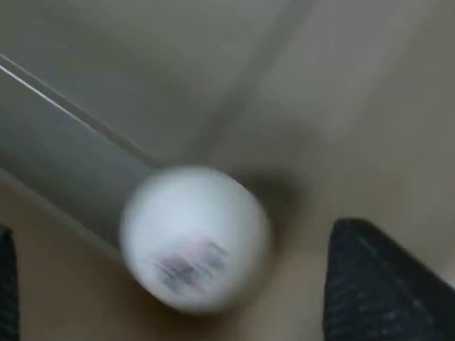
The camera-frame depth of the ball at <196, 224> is 21.1cm.
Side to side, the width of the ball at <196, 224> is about 4.3cm.
